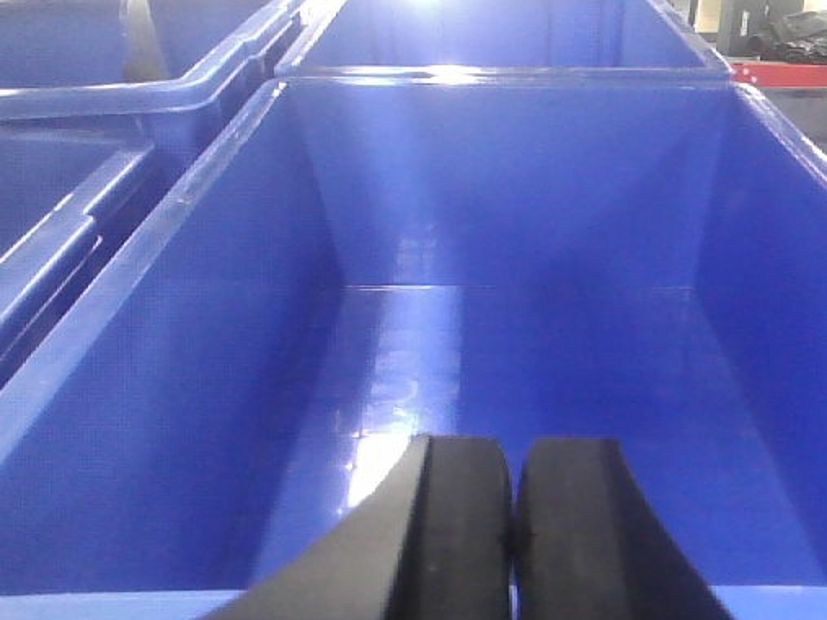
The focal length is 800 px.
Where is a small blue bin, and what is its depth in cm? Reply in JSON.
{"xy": [594, 23], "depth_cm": 96.9}
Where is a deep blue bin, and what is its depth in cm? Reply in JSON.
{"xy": [390, 260], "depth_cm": 62.5}
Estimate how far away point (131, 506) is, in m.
0.308
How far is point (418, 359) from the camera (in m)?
0.550
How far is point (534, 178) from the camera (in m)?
0.594
